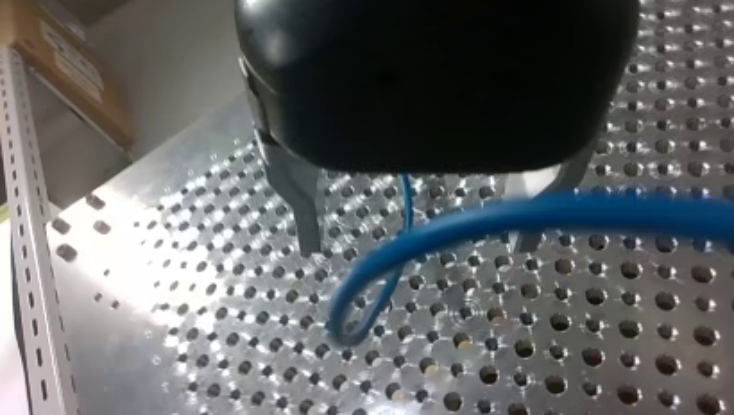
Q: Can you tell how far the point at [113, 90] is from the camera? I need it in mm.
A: Seen from the camera, the point at [113, 90] lies at a depth of 1753 millimeters.
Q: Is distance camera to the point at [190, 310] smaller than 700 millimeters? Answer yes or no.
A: yes
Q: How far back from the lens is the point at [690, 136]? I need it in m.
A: The z-distance from the camera to the point at [690, 136] is 0.269 meters.
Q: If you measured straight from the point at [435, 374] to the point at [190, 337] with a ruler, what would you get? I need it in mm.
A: The point at [190, 337] lies at a distance from the point at [435, 374] of about 147 millimeters.
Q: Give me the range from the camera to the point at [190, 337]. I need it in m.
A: In this image, the depth of the point at [190, 337] is roughly 0.311 meters.
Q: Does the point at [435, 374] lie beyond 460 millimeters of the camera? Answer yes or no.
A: no
